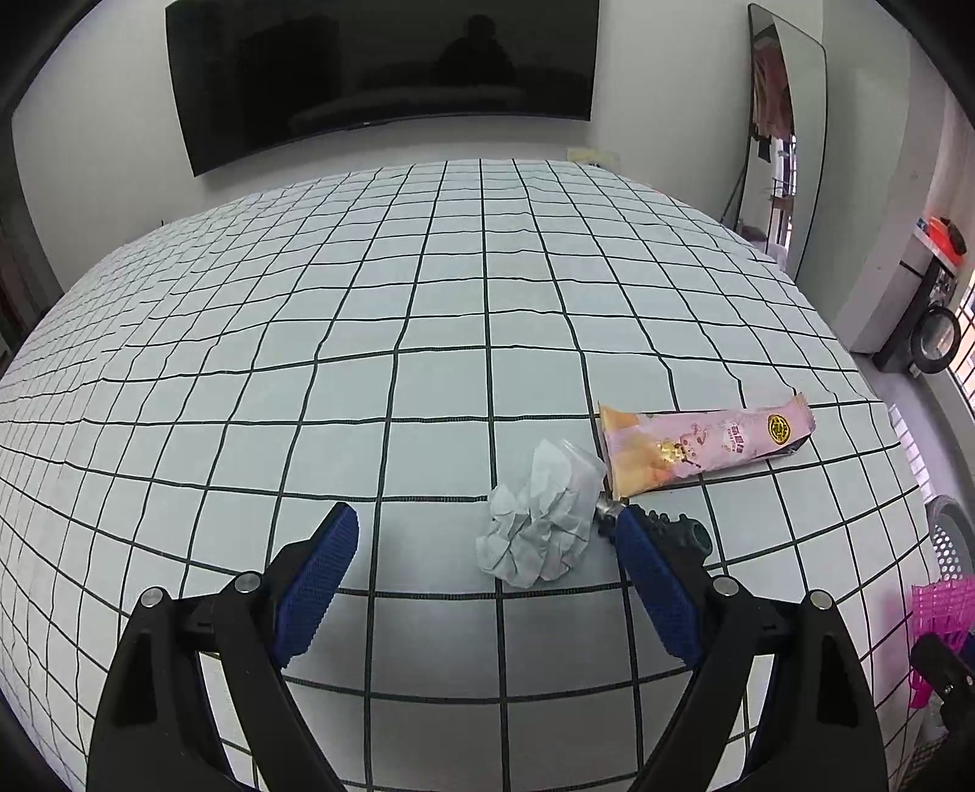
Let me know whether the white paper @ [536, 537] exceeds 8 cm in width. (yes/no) no
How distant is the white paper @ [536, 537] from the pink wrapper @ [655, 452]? roughly 6.2 cm
